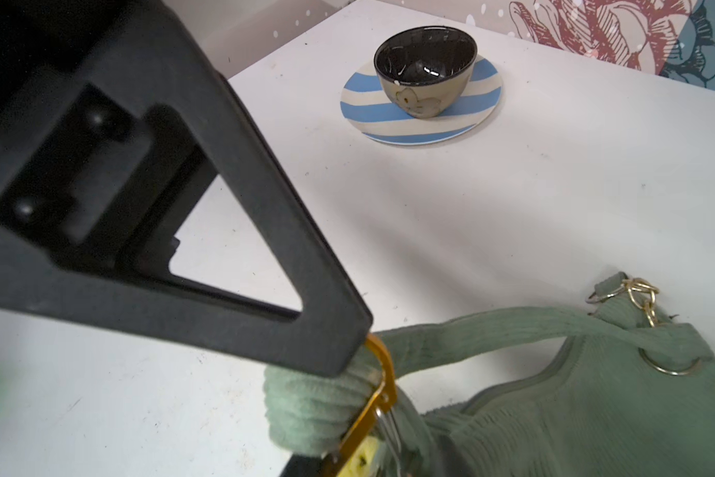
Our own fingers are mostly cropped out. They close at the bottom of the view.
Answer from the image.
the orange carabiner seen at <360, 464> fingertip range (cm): 0.8
